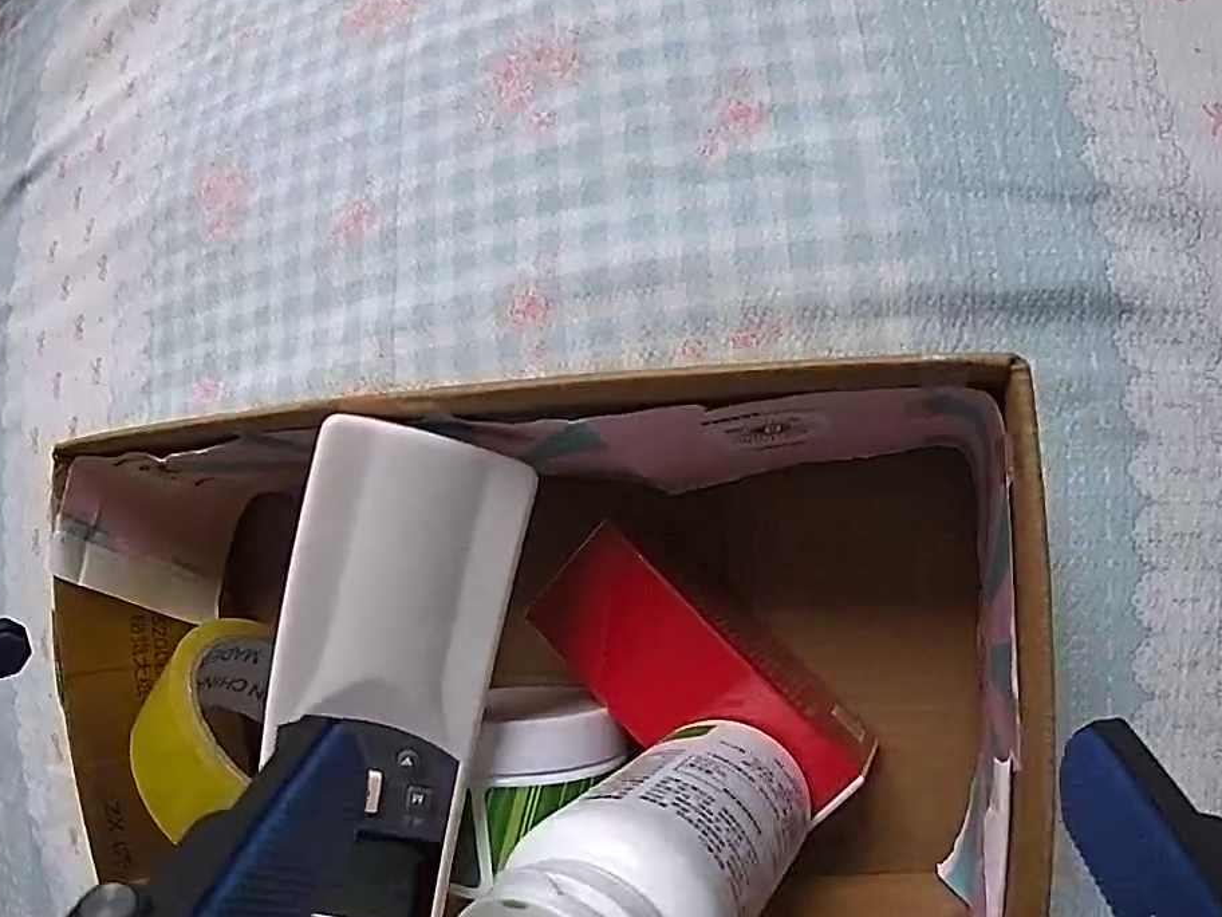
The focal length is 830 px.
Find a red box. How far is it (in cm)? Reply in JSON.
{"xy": [697, 650], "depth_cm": 22.8}
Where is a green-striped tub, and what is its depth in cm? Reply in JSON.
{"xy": [541, 778], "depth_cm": 22.0}
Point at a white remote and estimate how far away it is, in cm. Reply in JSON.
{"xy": [398, 597], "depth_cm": 19.4}
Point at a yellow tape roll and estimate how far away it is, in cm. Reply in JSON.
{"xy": [185, 729], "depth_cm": 21.5}
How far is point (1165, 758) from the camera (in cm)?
22.3
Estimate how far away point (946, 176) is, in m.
0.252
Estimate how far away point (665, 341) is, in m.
0.280
